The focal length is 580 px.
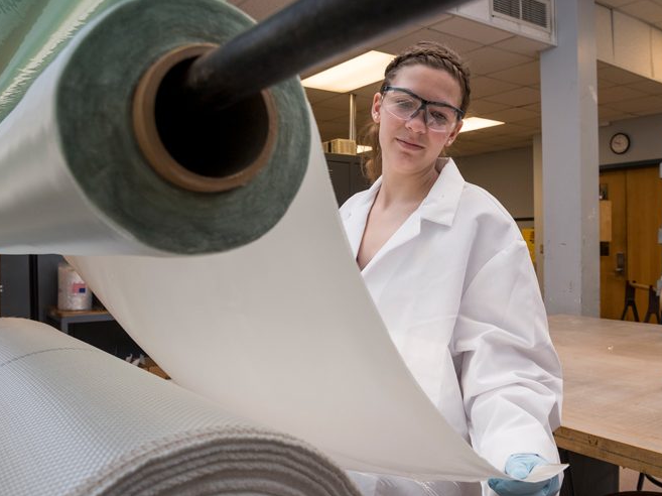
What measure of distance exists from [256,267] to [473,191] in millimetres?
951

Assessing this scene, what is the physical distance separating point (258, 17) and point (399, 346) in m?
3.29

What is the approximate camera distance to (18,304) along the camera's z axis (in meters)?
2.40

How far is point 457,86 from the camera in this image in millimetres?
1335

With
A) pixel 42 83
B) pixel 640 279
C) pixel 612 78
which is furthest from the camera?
pixel 640 279

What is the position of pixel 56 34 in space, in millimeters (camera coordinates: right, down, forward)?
(-221, -172, 468)

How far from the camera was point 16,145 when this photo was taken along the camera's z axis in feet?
0.86

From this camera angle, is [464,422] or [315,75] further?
[315,75]

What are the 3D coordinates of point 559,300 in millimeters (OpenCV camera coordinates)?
(1881, 435, 4720)

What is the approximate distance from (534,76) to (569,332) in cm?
353

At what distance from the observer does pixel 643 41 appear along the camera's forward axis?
5222 mm

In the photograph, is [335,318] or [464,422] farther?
[464,422]

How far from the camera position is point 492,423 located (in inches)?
39.6

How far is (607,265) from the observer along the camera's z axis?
7.60 m

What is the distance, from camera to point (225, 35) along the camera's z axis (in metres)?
0.27

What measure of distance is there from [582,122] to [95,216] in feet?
16.0

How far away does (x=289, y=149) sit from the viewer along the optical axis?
276 millimetres

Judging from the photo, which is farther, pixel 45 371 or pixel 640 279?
pixel 640 279

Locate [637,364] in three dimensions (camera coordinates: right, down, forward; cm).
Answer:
(108, 41, 201)

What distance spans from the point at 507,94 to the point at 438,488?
18.5 feet

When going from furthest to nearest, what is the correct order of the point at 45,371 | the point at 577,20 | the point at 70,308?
1. the point at 577,20
2. the point at 70,308
3. the point at 45,371

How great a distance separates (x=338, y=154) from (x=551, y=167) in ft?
6.60

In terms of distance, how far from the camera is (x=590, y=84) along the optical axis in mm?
4620
